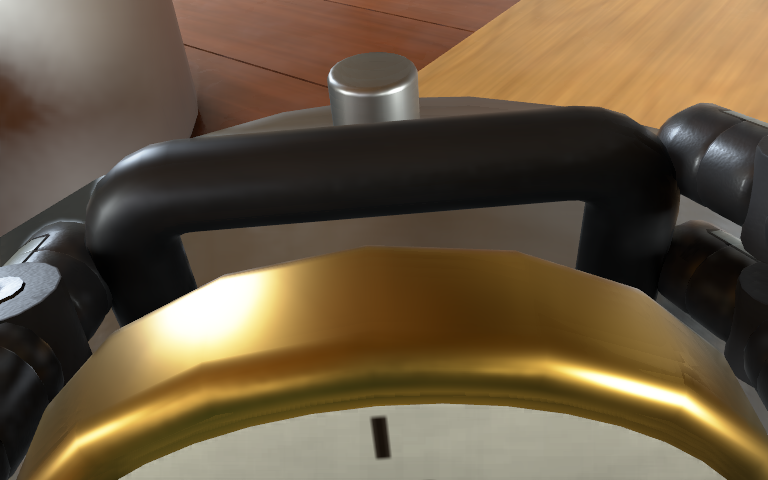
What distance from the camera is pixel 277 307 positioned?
0.124 ft

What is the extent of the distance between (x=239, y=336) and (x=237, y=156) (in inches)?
3.00

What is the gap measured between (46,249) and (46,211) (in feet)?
0.349

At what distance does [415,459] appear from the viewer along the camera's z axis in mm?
38

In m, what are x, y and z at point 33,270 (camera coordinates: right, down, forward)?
(-0.056, 0.005, 0.110)

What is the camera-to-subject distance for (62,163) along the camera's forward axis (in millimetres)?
321

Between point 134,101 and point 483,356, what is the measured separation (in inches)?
13.55

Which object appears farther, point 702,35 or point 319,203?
point 702,35

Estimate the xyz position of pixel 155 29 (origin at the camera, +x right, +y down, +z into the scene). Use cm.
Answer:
(-11.9, -10.9, 35.5)

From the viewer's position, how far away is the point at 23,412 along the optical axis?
9.3 cm

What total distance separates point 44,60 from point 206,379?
307mm

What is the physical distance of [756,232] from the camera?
10.1 cm

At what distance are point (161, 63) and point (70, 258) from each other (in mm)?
273

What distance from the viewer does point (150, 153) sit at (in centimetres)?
11.1

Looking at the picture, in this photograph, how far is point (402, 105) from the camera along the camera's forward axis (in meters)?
0.176

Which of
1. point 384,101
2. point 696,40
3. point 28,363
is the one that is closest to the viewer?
point 28,363

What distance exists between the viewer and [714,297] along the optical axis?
0.378 ft

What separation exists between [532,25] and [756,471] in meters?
0.445

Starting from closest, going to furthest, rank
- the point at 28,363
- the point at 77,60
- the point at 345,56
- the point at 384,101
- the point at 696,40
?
the point at 28,363 → the point at 384,101 → the point at 77,60 → the point at 696,40 → the point at 345,56

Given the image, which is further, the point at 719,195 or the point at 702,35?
the point at 702,35

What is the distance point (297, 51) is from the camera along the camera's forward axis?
1.641 ft

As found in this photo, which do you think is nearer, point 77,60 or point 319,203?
point 319,203

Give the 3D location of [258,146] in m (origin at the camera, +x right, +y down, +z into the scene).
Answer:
(-0.020, -0.015, 0.110)
